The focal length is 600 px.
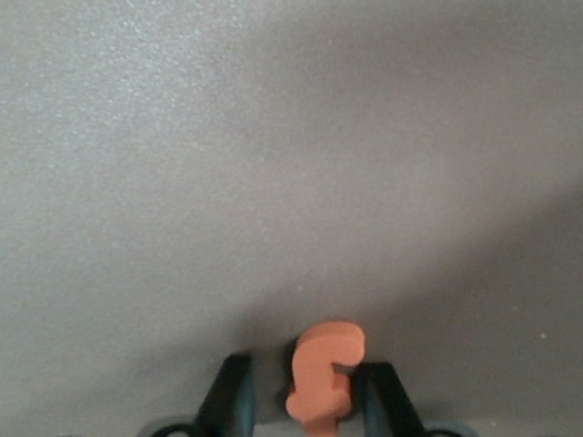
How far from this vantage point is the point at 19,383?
17.6cm

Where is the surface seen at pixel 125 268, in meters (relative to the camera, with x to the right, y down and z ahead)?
(-0.042, 0.013, 0.160)

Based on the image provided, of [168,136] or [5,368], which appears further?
[5,368]

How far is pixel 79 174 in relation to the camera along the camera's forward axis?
15.5 cm

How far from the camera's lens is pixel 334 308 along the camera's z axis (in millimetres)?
153

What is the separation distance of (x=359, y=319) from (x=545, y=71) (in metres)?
0.07

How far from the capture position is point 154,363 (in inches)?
6.56

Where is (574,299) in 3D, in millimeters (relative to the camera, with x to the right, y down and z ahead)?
(70, 20, 142)

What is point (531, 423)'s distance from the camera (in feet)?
0.50

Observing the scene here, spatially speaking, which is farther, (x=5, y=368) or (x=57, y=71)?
(x=5, y=368)

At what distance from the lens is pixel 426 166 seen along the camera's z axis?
5.45 inches

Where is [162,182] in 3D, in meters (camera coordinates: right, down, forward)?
(-0.032, -0.009, 0.151)

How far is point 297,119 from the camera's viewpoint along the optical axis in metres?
0.14

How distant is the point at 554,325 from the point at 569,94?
57mm

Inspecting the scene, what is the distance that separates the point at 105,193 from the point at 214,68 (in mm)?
43

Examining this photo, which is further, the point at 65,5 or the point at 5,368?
the point at 5,368

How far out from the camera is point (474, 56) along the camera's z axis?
0.13 meters

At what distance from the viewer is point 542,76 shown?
128 mm

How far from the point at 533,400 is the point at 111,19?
14.1cm

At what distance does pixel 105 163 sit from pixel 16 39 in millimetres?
36

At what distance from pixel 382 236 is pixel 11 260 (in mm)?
97
